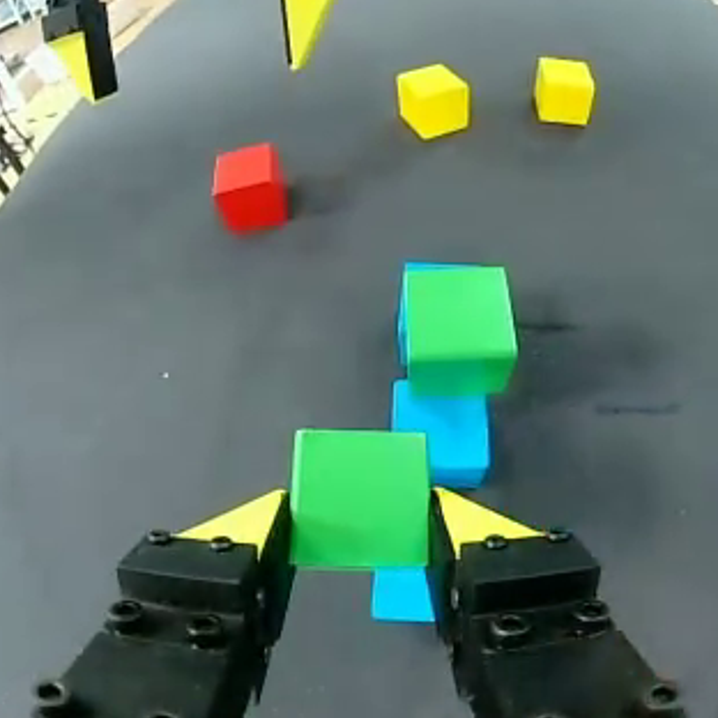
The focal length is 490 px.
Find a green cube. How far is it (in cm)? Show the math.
Location: (357, 484)
Opposite edges: (291, 500), (429, 500)
Span in pixels = 429 - 291 = 138 px
Real span ≈ 2.9 cm
Distance from the camera = focal length × real span / span in pixels = 490 × 2.9 / 138 = 10.3 cm
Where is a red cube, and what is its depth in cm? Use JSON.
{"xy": [251, 199], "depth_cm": 22.4}
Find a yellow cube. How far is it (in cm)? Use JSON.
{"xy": [431, 93], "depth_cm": 24.1}
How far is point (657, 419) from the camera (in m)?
0.17
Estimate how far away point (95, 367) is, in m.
0.20
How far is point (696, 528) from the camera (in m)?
0.14
